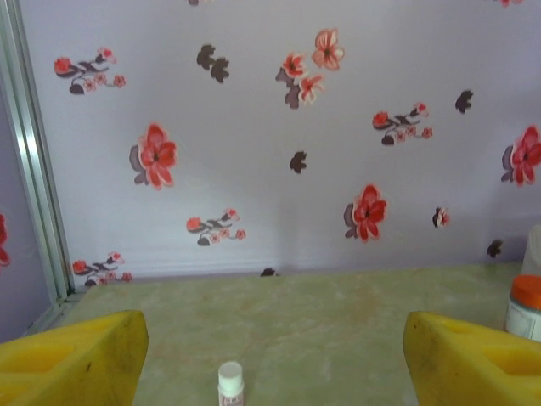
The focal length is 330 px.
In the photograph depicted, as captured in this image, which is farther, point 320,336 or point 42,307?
point 42,307

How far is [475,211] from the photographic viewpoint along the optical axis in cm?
68.2

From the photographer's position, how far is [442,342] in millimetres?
74

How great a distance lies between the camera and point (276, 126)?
61.2cm

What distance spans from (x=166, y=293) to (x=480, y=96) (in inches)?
27.03

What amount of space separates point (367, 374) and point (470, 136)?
49.2 cm

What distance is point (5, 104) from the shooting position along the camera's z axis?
0.538 meters

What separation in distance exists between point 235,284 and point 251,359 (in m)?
0.202

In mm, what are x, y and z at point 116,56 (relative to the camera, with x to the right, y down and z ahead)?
(-263, -250, 565)

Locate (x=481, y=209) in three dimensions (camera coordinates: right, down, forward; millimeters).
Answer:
(436, 13, 682)

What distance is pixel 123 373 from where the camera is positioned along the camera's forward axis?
82mm

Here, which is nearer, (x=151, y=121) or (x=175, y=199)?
(x=151, y=121)

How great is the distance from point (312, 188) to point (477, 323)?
1.139ft

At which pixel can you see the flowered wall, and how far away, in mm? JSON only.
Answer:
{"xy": [254, 126], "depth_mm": 610}

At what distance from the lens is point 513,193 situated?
0.677 m

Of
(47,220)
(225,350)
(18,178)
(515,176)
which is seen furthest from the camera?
(515,176)

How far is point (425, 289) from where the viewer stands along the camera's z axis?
598mm

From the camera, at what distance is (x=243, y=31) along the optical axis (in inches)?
22.32
